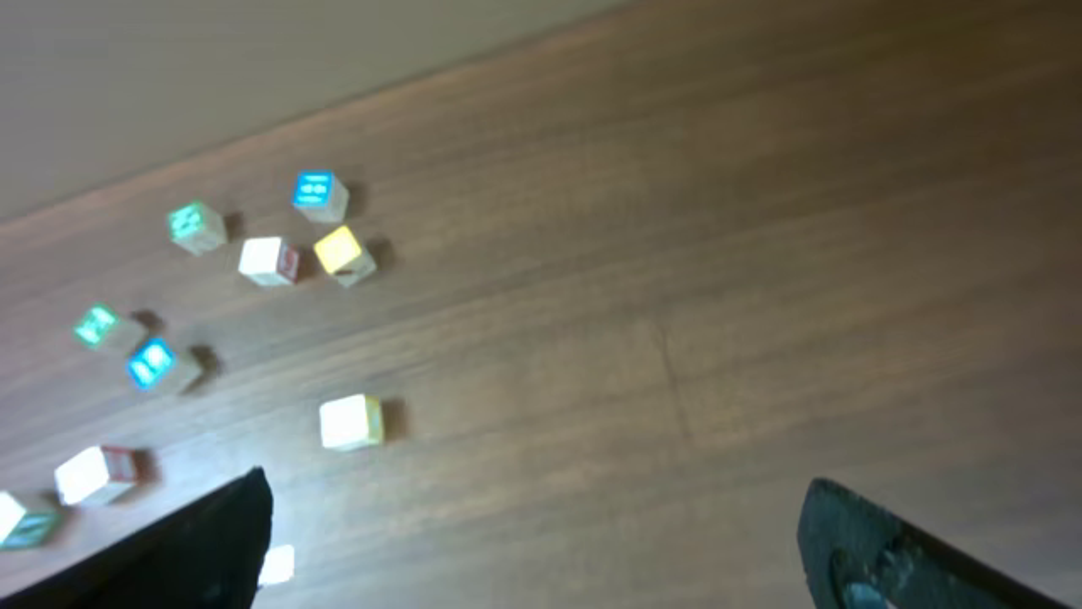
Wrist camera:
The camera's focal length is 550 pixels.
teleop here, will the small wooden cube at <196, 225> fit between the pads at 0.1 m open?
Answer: Yes.
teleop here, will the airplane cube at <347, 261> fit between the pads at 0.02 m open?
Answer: No.
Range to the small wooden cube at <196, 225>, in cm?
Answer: 45.6 cm.
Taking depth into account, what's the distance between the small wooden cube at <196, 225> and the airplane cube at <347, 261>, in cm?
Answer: 14.8 cm.
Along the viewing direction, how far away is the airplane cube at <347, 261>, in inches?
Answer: 16.5 in.
